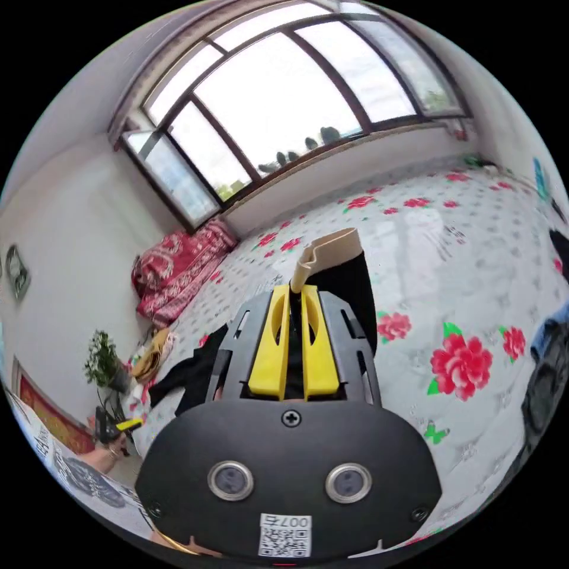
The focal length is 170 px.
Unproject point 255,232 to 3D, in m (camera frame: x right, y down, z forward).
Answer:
(-0.250, -0.538, 1.493)

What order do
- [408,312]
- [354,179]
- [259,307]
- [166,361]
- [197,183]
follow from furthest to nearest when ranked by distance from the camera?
[197,183] → [354,179] → [166,361] → [408,312] → [259,307]

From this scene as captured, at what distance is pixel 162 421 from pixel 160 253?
3.683 ft

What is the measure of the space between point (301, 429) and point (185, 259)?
4.650 ft

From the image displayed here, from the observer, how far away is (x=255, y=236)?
1.41 metres

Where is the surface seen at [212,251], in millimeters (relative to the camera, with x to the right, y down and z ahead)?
(-602, -343, 1359)

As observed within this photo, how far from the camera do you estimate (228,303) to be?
772mm

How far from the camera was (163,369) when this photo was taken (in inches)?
25.30

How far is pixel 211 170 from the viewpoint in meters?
1.34

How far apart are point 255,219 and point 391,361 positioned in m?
1.48

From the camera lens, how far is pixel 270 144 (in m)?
1.12

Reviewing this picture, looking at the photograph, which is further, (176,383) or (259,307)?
(176,383)

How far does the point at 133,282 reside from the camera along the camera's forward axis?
44.06 inches

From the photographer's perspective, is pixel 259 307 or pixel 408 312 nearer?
pixel 259 307

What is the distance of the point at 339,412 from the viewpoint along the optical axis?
4.5 centimetres

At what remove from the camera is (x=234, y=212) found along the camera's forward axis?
1415 millimetres

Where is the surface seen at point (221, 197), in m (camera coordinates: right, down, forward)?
(-0.640, -0.979, 1.547)

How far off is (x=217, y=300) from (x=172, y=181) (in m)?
1.27

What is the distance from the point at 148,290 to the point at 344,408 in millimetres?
1428

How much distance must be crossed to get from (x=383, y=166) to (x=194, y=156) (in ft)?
5.58

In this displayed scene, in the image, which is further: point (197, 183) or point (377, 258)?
point (197, 183)

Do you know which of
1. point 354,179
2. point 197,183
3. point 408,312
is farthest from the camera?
point 197,183

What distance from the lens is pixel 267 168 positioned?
1291mm
